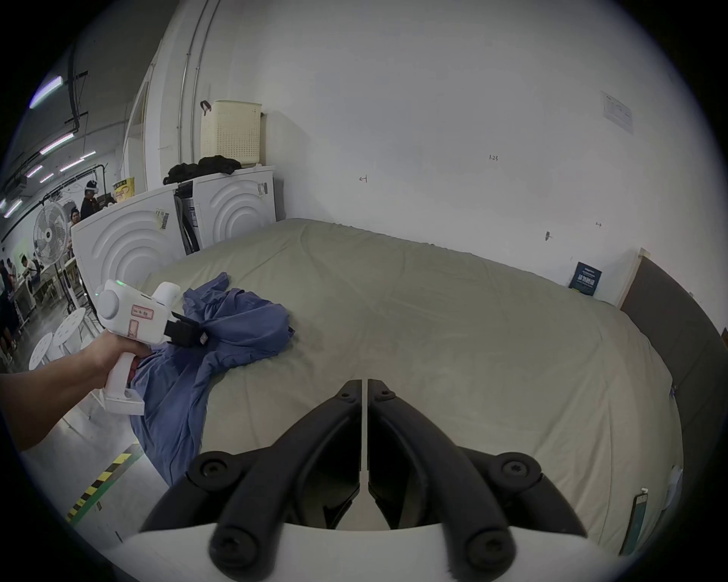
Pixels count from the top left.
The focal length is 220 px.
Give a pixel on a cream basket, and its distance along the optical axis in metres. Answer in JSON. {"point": [231, 131], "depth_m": 0.938}
